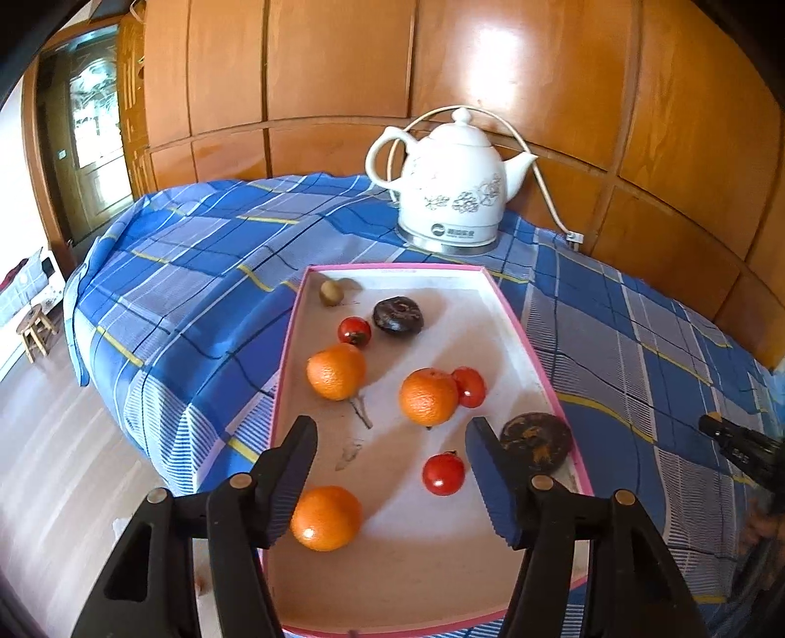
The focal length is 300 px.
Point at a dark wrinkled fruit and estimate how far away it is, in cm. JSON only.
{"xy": [396, 315], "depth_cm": 24.7}
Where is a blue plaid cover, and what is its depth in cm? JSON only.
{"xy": [178, 304], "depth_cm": 29.1}
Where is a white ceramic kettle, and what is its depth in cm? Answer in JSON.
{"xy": [454, 184], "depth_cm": 32.4}
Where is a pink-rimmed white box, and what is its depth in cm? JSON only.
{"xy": [426, 566], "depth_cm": 13.5}
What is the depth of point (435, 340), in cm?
26.3
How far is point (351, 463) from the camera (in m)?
0.18
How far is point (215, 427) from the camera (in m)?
0.18
